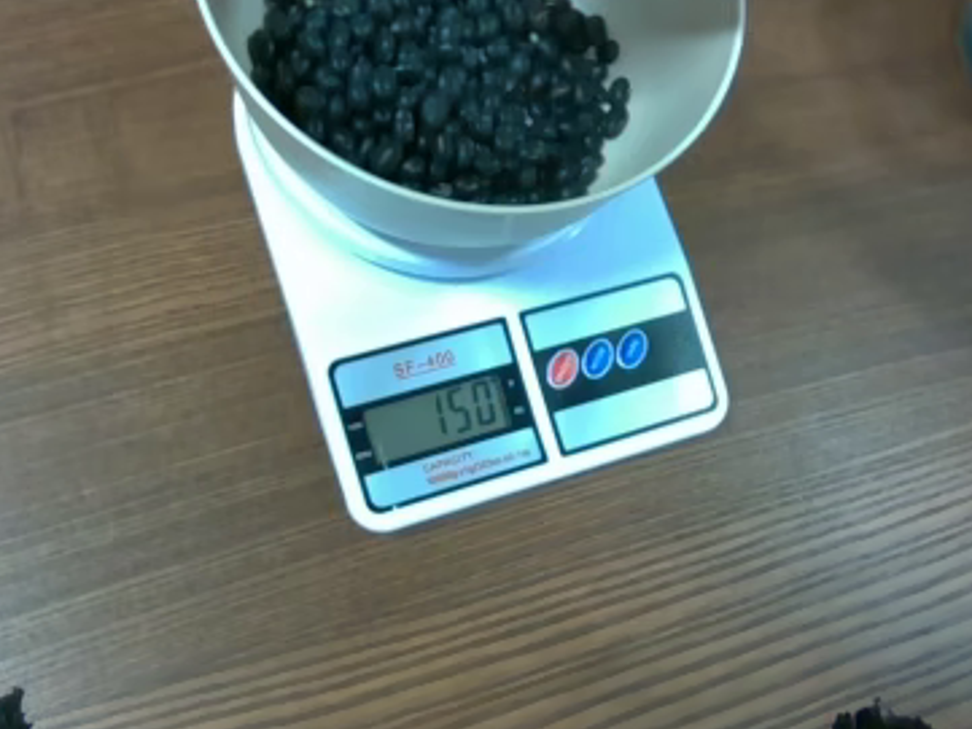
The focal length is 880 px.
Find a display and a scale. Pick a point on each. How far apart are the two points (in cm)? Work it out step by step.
Display: at (448, 415), depth ≈ 31.3 cm
Scale: at (515, 364), depth ≈ 31.9 cm
Offset across the image ≈ 3.1 cm
Depth offset = 31.9 − 31.3 = 0.6 cm
Total distance = √(offset across the image² + depth offset²) = √(3.1² + 0.6²) = 3.2 cm
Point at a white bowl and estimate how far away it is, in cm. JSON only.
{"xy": [669, 1], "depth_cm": 30.0}
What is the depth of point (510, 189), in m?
0.293
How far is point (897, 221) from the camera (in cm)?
38.9
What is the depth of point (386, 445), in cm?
30.6
